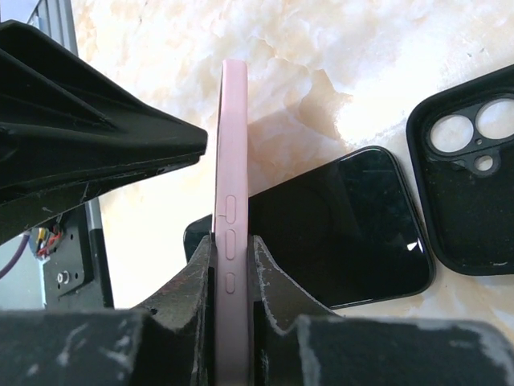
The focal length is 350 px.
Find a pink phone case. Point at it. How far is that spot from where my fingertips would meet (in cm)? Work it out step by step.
Where the fingertips would meet: at (235, 243), depth ≈ 14.9 cm
Pink phone case: at (231, 121), depth ≈ 15.4 cm
Forward = object depth - fingertip depth = 15.4 - 14.9 = 0.5 cm
Right of the fingertips ≈ -0.2 cm
Down from the fingertips ≈ -5.3 cm
Total distance = √(forward² + right² + down²) = √(0.5² + (-0.2)² + (-5.3)²) = 5.3 cm
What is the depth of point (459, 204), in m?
0.143
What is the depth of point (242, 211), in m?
0.134
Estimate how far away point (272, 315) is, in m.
0.070
